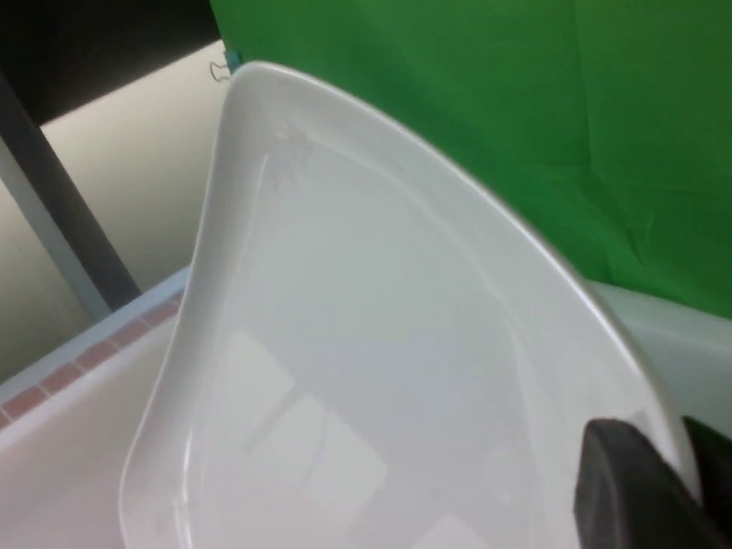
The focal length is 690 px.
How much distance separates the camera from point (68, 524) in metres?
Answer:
0.453 m
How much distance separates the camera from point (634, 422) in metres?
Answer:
0.104 m
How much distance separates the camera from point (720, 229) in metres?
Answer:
0.303 m
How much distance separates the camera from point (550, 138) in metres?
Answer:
0.353 m
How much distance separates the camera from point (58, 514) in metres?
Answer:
0.447 m
